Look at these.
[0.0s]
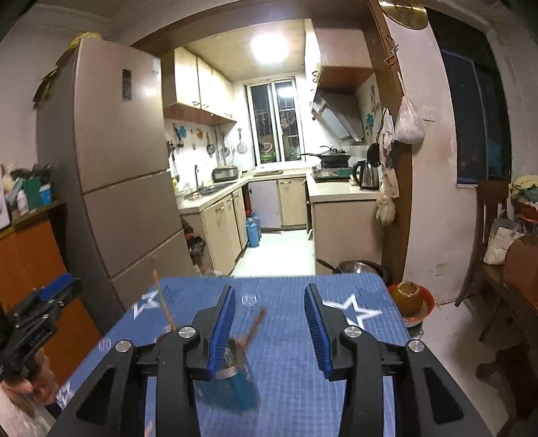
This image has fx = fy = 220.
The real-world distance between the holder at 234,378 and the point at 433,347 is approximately 1346 mm.
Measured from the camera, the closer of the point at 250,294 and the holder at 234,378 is the holder at 234,378.
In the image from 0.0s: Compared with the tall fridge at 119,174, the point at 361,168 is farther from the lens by 716 mm.
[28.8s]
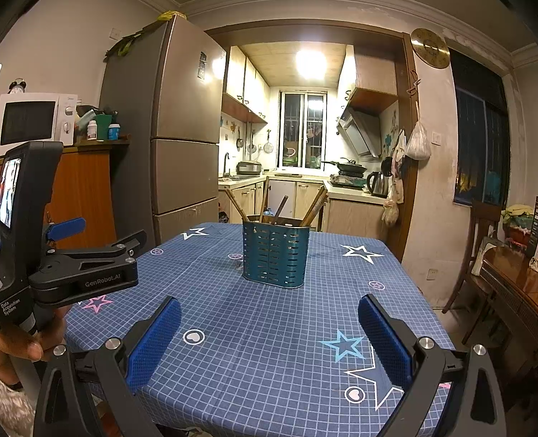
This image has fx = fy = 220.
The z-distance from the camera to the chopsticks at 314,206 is 460 mm.
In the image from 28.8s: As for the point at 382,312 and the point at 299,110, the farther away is the point at 299,110.
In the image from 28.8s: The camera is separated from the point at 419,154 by 1125 mm.
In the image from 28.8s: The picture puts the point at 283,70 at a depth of 2555 mm.
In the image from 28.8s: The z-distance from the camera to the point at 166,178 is 935 mm.
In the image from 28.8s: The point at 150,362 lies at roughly 70 mm from the camera.
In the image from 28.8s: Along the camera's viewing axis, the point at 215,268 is 542 mm out.
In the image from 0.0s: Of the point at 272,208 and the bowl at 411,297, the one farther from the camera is the point at 272,208.
